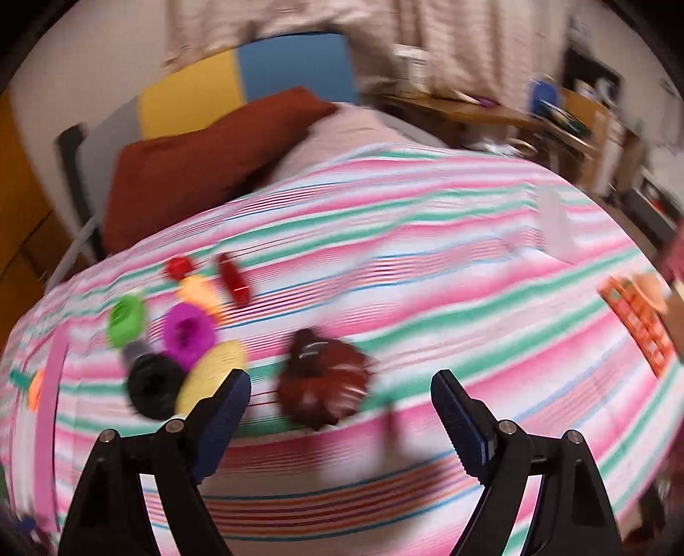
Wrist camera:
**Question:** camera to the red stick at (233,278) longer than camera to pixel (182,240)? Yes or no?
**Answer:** no

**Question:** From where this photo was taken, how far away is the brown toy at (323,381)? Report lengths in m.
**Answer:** About 0.148 metres.

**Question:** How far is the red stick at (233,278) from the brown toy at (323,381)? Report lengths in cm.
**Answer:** Looks like 14.2 centimetres.

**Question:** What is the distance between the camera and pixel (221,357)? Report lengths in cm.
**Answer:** About 17.6 centimetres from the camera.

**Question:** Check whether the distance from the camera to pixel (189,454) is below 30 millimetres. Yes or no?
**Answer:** no

